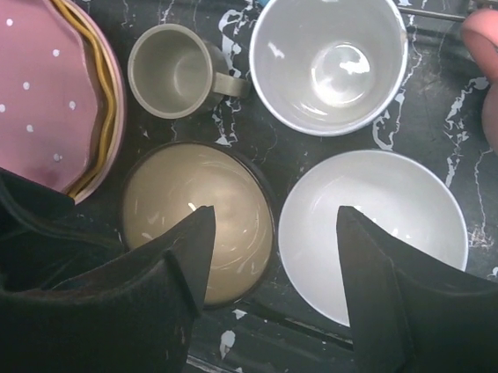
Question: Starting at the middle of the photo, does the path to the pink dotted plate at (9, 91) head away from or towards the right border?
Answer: away from

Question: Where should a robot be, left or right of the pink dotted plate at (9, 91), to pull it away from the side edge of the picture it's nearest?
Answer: right

